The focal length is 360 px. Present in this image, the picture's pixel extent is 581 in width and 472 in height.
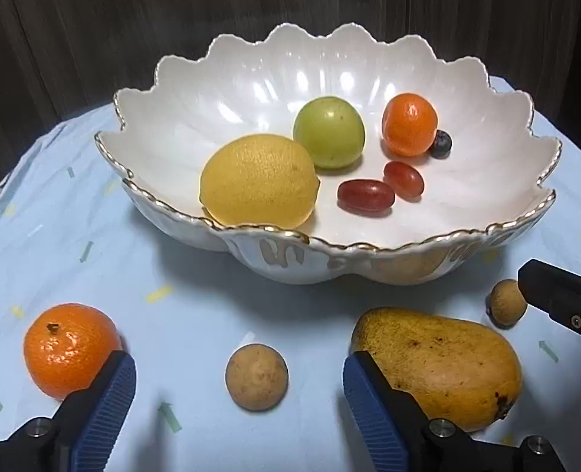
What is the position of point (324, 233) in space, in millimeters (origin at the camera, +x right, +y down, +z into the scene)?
(19, -1, 202)

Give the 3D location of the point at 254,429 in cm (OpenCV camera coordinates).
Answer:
(-1.3, 7.9, 13.2)

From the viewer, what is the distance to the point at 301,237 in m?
0.114

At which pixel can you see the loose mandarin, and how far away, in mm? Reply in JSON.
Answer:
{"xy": [68, 347], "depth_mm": 122}

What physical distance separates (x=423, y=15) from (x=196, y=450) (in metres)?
0.638

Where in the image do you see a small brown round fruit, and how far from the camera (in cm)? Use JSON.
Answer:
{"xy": [256, 376], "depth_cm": 13.2}

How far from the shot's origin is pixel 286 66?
302 mm

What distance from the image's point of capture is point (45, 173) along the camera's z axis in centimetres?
26.6

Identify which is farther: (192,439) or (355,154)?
(355,154)

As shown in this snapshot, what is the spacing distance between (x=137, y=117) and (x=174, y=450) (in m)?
0.202

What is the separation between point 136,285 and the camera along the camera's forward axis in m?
0.182

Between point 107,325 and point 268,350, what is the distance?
0.072m

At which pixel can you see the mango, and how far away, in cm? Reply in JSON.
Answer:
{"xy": [443, 364], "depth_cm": 11.8}

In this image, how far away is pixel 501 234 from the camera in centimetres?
13.4

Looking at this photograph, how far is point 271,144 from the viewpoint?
17.1 centimetres

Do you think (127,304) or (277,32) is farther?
(277,32)

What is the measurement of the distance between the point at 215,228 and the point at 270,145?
0.061m

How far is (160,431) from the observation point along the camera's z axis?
12.9 cm

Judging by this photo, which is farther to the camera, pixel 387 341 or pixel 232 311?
pixel 232 311

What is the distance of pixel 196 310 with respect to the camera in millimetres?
173
